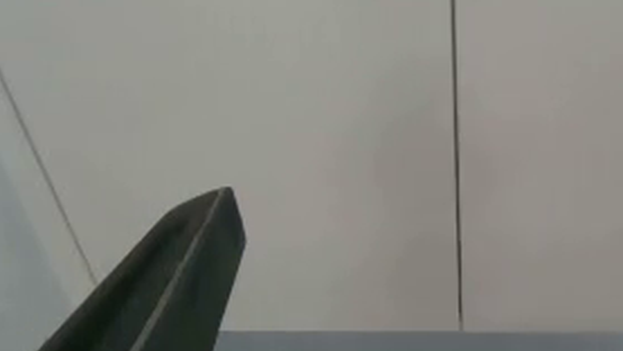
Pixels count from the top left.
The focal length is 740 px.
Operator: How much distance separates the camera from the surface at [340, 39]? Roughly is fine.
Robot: Its depth is about 58 cm.
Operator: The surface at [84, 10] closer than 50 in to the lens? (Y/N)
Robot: Y
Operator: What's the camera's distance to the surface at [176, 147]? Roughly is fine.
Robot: The depth is 66 cm.
